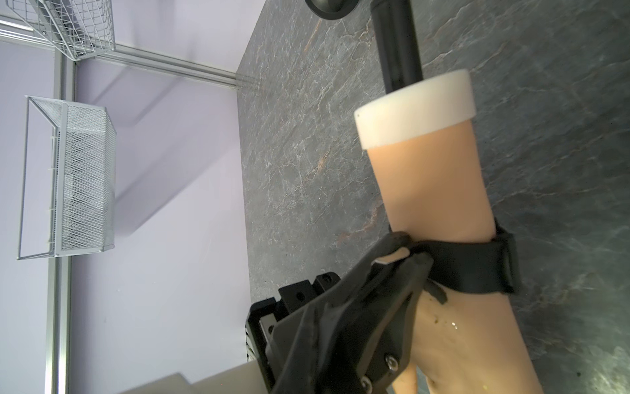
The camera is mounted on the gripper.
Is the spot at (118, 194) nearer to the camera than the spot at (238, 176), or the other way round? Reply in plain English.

Going with the spot at (118, 194).

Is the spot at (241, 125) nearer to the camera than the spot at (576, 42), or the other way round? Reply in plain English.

Going with the spot at (576, 42).

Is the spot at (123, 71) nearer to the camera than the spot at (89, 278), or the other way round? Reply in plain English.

Going with the spot at (89, 278).

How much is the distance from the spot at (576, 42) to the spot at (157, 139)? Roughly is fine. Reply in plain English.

Around 74 cm.

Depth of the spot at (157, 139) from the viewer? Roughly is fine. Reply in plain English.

Estimated at 60 cm.

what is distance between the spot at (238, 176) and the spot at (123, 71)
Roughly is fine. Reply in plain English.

Approximately 38 cm.

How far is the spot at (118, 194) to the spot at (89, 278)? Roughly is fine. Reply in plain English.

18 cm

